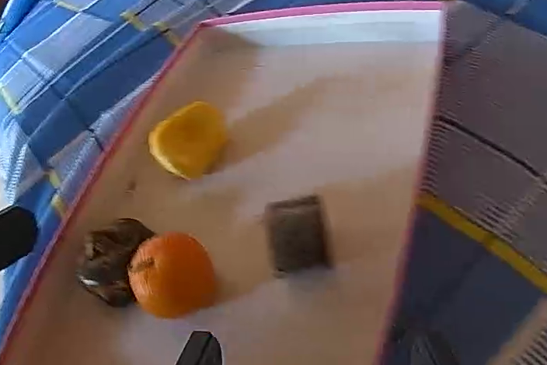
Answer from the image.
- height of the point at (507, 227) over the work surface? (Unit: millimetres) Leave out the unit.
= 0
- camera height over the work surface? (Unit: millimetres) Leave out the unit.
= 186
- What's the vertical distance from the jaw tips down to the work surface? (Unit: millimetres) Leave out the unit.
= 64
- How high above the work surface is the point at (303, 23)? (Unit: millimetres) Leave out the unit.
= 18
